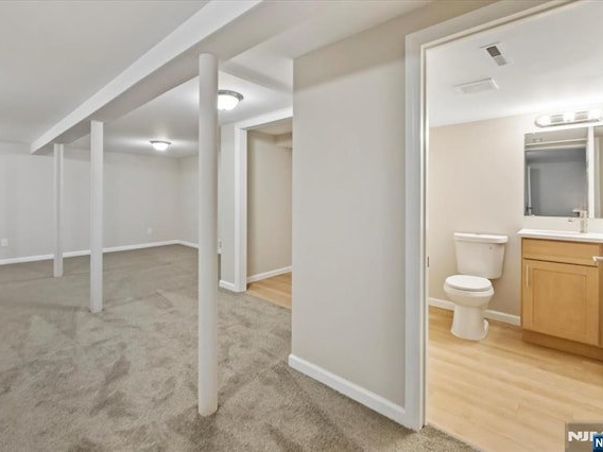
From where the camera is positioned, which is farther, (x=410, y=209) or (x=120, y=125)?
(x=120, y=125)

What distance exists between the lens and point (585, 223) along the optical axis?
111 inches

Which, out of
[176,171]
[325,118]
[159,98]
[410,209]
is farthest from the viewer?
[176,171]

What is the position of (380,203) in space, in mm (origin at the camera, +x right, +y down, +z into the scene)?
(448, -130, 1802)

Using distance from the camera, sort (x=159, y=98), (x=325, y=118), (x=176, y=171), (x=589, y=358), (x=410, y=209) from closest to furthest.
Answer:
(x=410, y=209), (x=325, y=118), (x=589, y=358), (x=159, y=98), (x=176, y=171)

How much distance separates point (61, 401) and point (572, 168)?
171 inches

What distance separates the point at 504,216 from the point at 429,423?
7.64 ft

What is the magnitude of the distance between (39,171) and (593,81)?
806 cm

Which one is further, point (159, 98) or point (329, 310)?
point (159, 98)

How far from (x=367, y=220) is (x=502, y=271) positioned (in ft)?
7.20

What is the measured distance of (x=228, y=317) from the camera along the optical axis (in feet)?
10.6

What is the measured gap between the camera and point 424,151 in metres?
1.64

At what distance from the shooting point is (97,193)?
10.7 ft

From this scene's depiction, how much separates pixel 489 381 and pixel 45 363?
318 centimetres

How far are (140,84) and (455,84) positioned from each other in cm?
236

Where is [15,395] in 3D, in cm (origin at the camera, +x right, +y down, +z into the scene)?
(-177, 105, 189)

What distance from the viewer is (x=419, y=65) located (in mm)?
1592

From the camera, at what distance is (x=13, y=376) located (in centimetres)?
211

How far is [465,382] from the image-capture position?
217cm

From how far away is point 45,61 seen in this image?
226 cm

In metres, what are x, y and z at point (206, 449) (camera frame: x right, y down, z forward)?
(-0.46, 1.08, 1.51)

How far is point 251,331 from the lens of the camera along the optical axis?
2904mm

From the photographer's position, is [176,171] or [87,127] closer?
[87,127]
